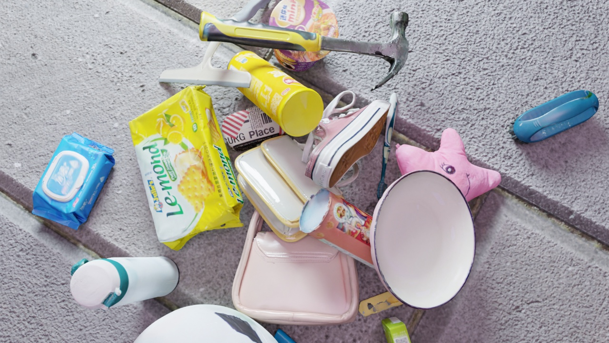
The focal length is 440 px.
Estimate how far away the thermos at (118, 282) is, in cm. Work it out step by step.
Opposite edges: (69, 284), (178, 281)
True size across the line of sight: about 15.7 cm
Size in pixels = sqrt((178 - 69)^2 + (284 - 281)^2) = 109 px
Depth = focal length * true size / size in pixels = 440 * 15.7 / 109 = 63.4 cm
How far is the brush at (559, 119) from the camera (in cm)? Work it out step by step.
Opposite edges: (511, 134), (597, 97)
True size across the line of sight: about 15.2 cm
Size in pixels = sqrt((597 - 511)^2 + (134 - 97)^2) = 94 px
Depth = focal length * true size / size in pixels = 440 * 15.2 / 94 = 71.1 cm
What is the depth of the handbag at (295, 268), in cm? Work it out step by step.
Opposite edges: (232, 284), (358, 284)
True size across the line of sight: about 20.3 cm
Size in pixels = 358 - 232 = 126 px
Depth = focal length * true size / size in pixels = 440 * 20.3 / 126 = 70.9 cm
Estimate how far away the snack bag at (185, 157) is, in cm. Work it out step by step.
Opposite edges: (181, 89), (225, 228)
True size across the line of sight: about 23.8 cm
Size in pixels = sqrt((225 - 181)^2 + (228 - 89)^2) = 146 px
Depth = focal length * true size / size in pixels = 440 * 23.8 / 146 = 71.7 cm
